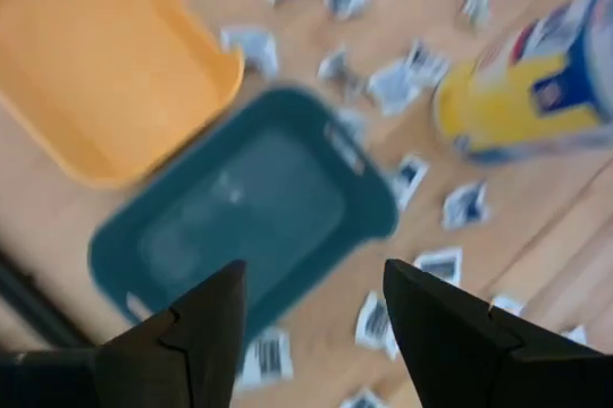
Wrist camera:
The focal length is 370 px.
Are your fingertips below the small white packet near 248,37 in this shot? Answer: yes
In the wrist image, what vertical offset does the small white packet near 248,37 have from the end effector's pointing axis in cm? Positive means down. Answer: -8.7
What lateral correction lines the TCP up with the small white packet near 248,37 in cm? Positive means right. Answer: -4.0
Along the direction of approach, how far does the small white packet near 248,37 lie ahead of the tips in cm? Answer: 26.8
